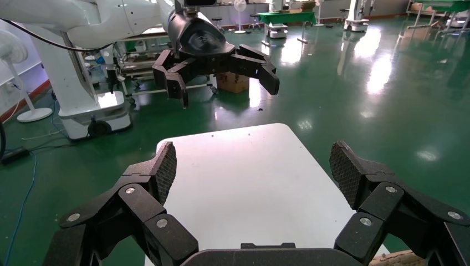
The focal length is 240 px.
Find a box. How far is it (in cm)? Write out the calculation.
Pixel: (232, 82)
Edges: (216, 78), (249, 86)
Size in the image = √((249 − 216)² + (86 − 78)²) = 34 px
True size ≈ 42.8 cm
Depth = focal length × true size ÷ size in the image = 240 × 42.8 ÷ 34 = 302.1 cm
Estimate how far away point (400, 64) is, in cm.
371.4
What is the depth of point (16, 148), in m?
2.09
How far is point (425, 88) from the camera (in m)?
2.92
